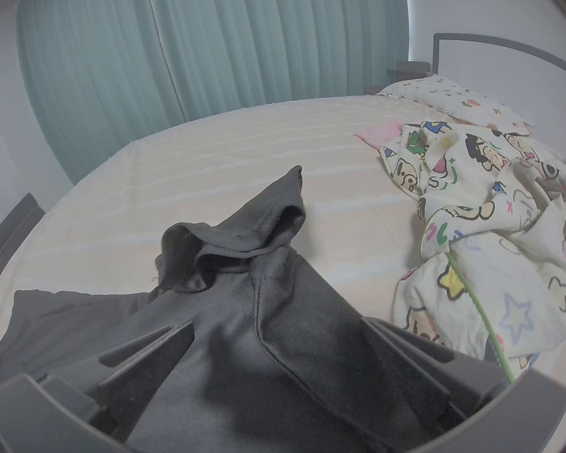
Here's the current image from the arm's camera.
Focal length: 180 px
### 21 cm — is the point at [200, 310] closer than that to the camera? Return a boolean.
True

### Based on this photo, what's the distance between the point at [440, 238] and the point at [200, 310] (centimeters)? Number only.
15.1

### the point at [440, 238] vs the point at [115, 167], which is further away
point at [115, 167]

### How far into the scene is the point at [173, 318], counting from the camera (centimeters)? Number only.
10.3

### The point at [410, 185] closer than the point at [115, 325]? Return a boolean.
False

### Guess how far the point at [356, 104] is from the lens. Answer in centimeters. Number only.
62.4

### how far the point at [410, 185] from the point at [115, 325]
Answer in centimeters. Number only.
31.9

